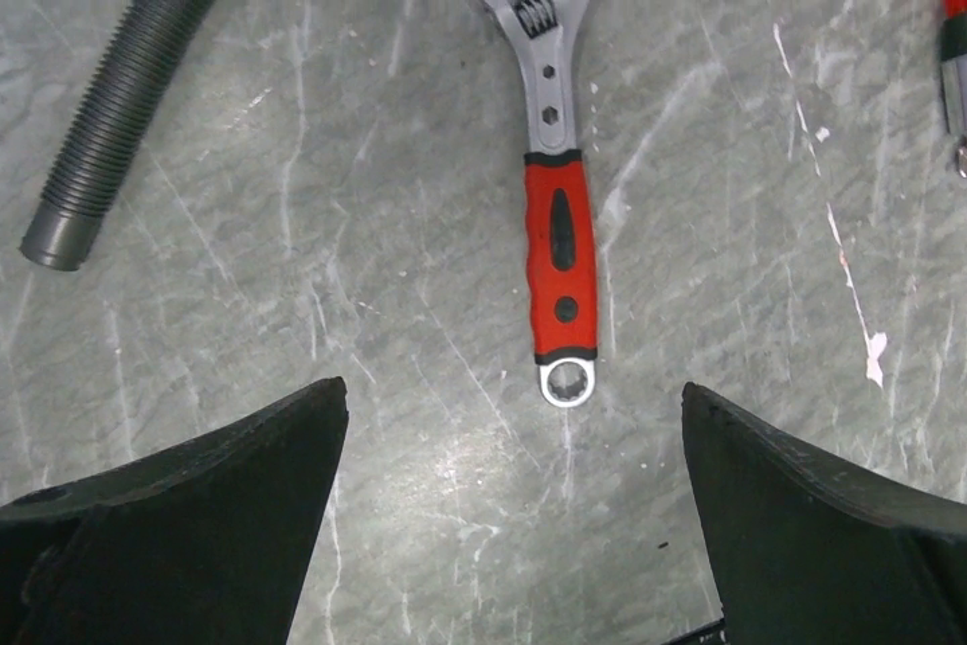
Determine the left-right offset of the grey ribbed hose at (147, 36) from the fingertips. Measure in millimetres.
169 millimetres to the left
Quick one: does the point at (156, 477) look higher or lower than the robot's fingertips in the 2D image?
lower
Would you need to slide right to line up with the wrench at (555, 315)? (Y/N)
Y
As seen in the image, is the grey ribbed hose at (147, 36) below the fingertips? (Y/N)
N
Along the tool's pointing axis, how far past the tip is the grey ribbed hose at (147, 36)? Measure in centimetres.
17.9 centimetres
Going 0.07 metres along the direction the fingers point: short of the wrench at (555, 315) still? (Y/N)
Y
